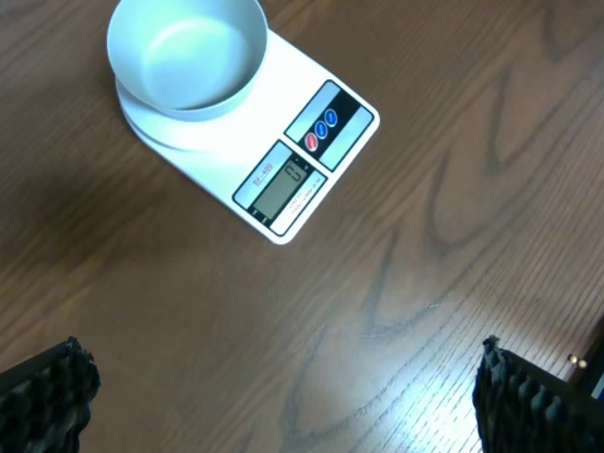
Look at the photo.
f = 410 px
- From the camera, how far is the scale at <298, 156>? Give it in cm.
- 35.8cm
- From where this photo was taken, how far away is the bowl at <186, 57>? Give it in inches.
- 13.4in
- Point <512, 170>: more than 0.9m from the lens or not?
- No
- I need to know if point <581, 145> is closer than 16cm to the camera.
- No
